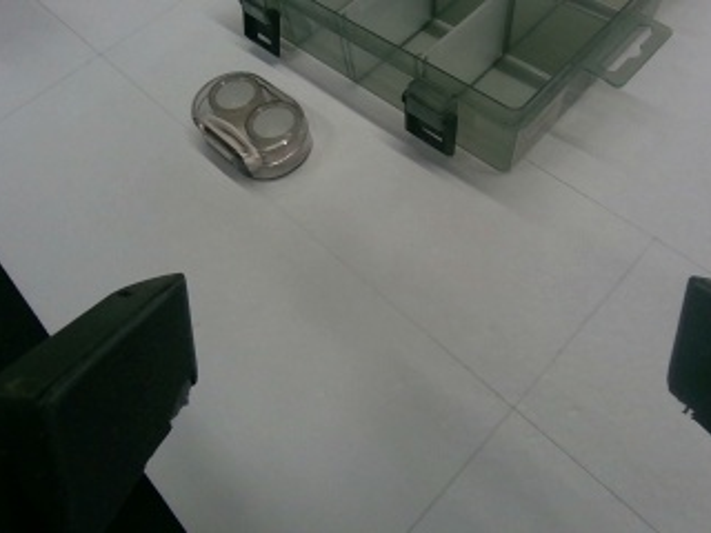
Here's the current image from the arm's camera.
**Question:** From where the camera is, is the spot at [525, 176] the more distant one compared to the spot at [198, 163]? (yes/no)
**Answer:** no

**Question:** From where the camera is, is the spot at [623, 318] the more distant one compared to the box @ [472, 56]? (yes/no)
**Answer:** no

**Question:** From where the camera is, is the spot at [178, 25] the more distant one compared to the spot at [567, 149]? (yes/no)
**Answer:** yes

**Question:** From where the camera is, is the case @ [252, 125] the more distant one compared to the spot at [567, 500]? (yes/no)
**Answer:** yes

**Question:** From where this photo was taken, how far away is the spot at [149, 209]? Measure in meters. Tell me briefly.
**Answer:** About 0.238 metres.

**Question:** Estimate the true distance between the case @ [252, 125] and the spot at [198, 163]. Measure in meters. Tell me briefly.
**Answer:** Around 0.038 metres.

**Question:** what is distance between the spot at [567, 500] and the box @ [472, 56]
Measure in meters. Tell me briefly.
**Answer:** Straight line: 0.189 metres.

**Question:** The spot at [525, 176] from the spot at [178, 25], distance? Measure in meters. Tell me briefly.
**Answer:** 0.230 metres or so.

